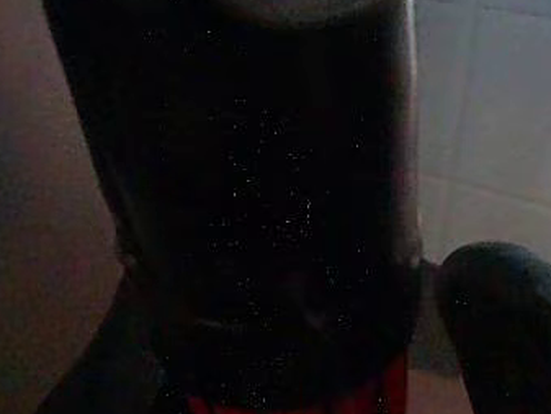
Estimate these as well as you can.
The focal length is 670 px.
Operator: What's the depth of point (74,390) in this frame in centimetres? Just the number.
Robot: 6.8
Operator: does point (169,396) exceed 3 cm in distance from the camera
Robot: yes
Operator: am i right that point (357,380) is further from camera than point (452,187)
Robot: no
Operator: Which is nearer in depth, point (357,375) or point (474,59)?
Robot: point (357,375)
Operator: depth from camera for point (151,395)
Answer in centimetres. Just the number.
Robot: 6.6
